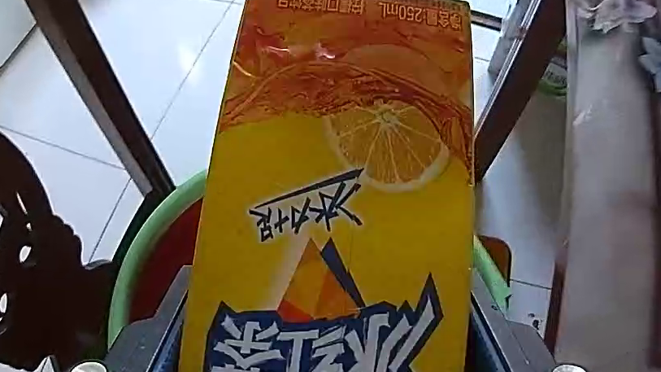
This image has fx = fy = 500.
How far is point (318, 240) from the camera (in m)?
0.10
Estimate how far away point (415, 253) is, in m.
0.10
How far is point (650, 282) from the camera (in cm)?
21.0
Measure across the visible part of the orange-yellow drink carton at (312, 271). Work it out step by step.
Actual size: about 5.7 cm
Opposite edges: (194, 259), (469, 289)
Size in pixels = sqrt((469 - 194)^2 + (289 - 259)^2) = 277 px
